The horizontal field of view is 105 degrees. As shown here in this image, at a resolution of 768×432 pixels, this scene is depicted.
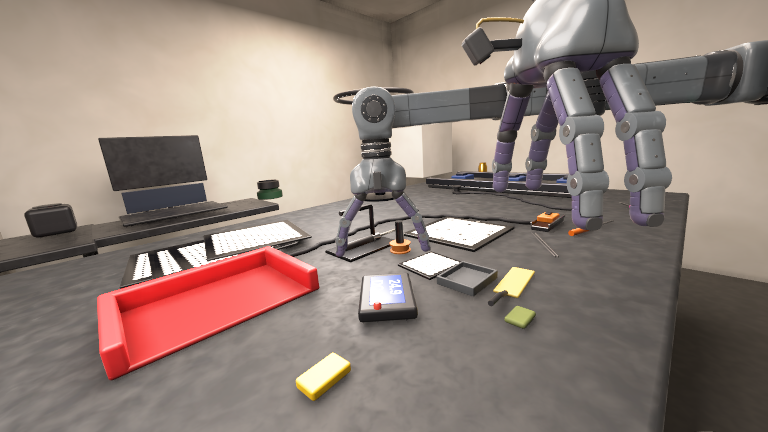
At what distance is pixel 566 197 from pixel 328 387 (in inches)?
62.42

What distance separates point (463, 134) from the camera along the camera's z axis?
3.354 m

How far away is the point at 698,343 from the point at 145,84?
3778mm

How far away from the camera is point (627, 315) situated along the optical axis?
560 mm

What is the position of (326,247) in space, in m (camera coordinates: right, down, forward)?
(-0.205, 0.112, 1.051)

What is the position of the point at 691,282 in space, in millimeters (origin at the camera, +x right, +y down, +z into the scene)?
(2152, 465, 2067)

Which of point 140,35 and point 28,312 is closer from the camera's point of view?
point 28,312

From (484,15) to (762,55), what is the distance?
2965 mm

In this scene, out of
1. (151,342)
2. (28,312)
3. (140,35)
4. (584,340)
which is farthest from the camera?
(140,35)

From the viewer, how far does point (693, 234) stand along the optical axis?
2.202 meters

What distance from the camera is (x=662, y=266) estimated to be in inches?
29.28

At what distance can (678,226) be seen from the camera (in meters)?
1.023

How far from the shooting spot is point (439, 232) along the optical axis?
1098 mm

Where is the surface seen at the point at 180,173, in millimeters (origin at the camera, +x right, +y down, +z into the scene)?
(-1451, -303, 2105)

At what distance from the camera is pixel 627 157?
0.737 ft

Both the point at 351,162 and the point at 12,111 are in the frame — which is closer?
the point at 12,111

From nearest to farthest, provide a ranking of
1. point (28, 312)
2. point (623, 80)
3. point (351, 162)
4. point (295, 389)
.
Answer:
point (623, 80), point (295, 389), point (28, 312), point (351, 162)

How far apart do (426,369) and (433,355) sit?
3.4cm

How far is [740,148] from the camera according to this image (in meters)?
1.957

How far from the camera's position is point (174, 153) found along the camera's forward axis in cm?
206.6

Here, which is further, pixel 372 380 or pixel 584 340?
pixel 584 340

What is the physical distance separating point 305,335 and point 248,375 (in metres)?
0.117

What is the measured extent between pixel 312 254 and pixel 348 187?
104.87 inches
